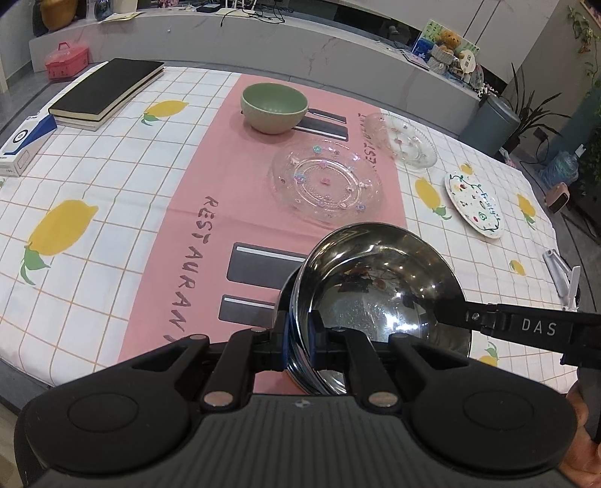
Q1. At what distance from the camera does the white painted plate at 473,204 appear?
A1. 42.9 centimeters

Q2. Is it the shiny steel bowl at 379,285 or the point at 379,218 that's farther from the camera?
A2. The point at 379,218

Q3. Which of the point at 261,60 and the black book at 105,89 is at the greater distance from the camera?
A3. The point at 261,60

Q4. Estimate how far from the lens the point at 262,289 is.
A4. 26.7 centimeters

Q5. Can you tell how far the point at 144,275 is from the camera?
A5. 24.3 centimeters

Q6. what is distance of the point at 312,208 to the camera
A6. 33.4 centimeters

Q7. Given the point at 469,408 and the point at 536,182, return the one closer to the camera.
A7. The point at 469,408

